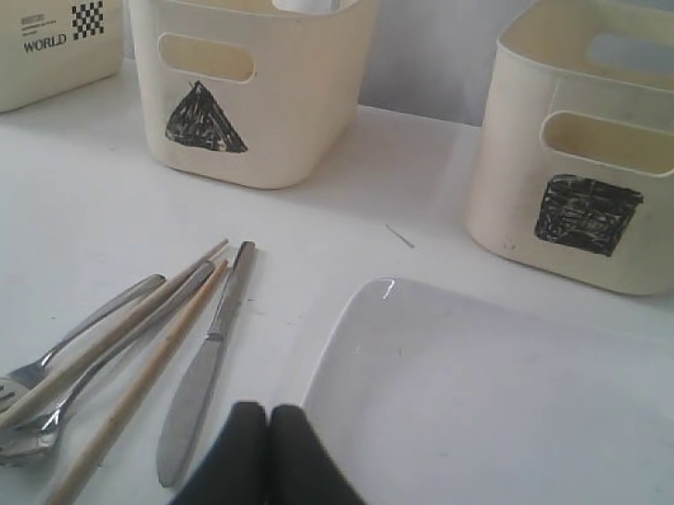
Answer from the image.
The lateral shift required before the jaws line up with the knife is 3.9 cm left.
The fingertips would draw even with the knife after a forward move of 21.1 cm.
